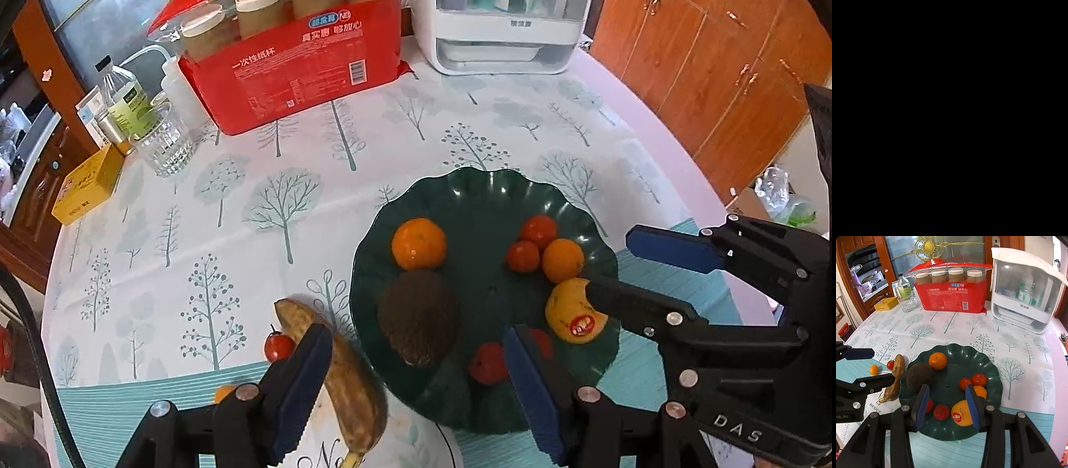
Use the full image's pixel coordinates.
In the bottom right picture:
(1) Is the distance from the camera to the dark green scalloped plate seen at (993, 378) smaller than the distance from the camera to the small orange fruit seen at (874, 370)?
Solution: yes
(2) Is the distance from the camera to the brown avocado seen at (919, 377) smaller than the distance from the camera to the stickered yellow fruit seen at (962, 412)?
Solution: no
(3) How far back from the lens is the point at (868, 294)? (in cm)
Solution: Somewhere near 102.6cm.
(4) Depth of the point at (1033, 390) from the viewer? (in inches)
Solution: Close to 8.7in.
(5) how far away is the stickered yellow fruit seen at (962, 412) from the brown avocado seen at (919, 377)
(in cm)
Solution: Best guess: 11.5cm.
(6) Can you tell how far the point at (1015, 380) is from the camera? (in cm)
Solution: Roughly 24.8cm from the viewpoint.
